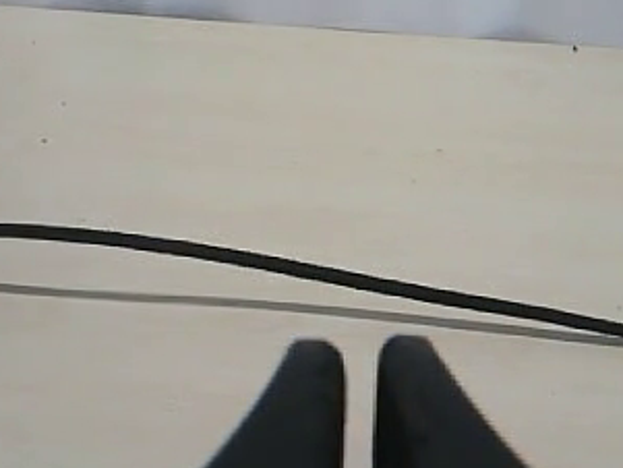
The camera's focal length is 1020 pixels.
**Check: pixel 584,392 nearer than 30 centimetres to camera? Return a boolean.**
false

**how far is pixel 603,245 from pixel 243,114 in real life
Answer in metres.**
roughly 0.222 metres

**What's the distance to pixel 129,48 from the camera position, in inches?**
roughly 26.4 inches

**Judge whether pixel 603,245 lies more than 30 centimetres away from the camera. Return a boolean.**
true

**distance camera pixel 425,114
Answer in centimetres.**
roughly 61.0 centimetres

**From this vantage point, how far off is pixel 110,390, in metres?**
roughly 0.405 metres

